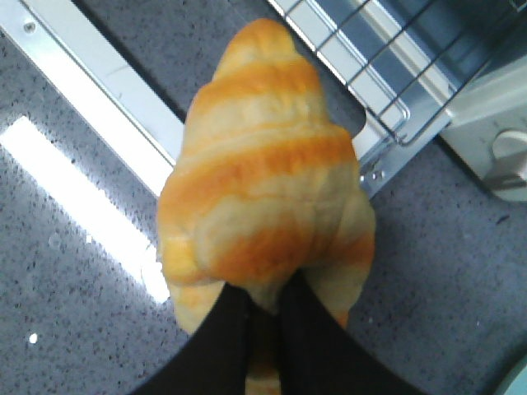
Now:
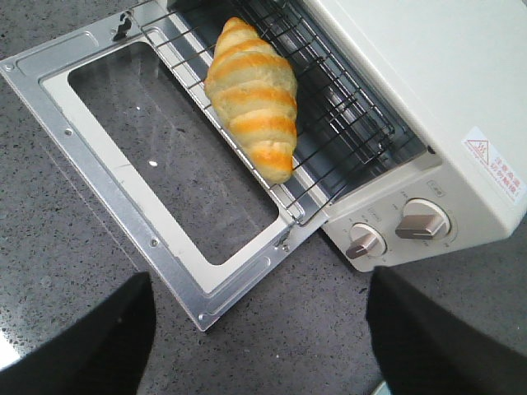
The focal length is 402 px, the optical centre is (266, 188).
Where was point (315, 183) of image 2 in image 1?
[432, 63]
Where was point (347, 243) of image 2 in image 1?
[484, 160]
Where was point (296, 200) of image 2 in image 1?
[397, 96]
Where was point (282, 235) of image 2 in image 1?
[372, 156]
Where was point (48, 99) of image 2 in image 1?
out of view
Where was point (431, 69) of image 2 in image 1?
out of view
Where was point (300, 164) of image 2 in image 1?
[402, 31]
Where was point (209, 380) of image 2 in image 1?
hidden
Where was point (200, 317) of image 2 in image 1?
hidden
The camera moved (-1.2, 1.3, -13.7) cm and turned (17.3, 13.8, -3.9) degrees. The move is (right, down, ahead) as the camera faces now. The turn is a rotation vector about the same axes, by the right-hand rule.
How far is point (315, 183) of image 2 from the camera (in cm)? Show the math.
Same point in image 1: (432, 63)
Lens distortion: small
Without the rotation = (432, 63) rotated by (-17.3, -13.8, 3.9) degrees = (326, 200)
Disparity in y = 200 - 183 = 17 px
Pixels from centre = 200 - 188 = 12 px
Depth = (focal length × move down - pixels from centre × move ahead) / disparity = (402 × 1.3 - 12 × (-13.7)) / 17 = (522.6 - (-164.4)) / 17 = 687 / 17 = 40.4 cm
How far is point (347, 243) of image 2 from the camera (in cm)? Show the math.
Same point in image 1: (484, 160)
Lens distortion: small
Without the rotation = (484, 160) rotated by (-17.3, -13.8, 3.9) degrees = (372, 291)
Disparity in y = 291 - 243 = 48 px
Pixels from centre = 291 - 188 = 103 px
Depth = (focal length × move down - pixels from centre × move ahead) / disparity = (402 × 1.3 - 103 × (-13.7)) / 48 = (522.6 - (-1411.1)) / 48 = 1933.7 / 48 = 40.3 cm
